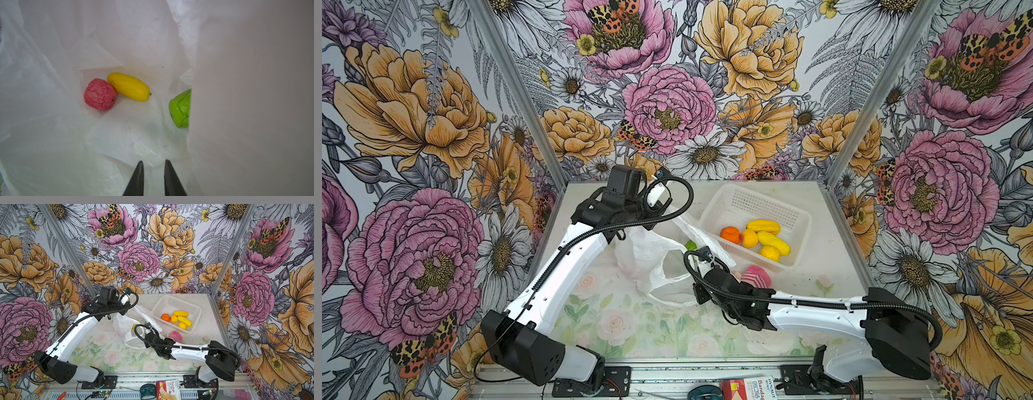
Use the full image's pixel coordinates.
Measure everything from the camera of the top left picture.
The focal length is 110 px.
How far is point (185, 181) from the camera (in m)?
0.194
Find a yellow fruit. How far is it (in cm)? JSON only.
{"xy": [129, 86], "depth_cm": 27.2}
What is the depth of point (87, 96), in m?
0.237
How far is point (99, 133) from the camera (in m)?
0.250
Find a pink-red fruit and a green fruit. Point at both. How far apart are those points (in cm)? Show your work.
Pink-red fruit: at (100, 94), depth ≈ 24.2 cm
Green fruit: at (181, 108), depth ≈ 23.1 cm
Offset across the image ≈ 17.7 cm
Depth offset = 24.2 − 23.1 = 1.1 cm
Total distance = √(offset across the image² + depth offset²) = √(17.7² + 1.1²) = 17.7 cm
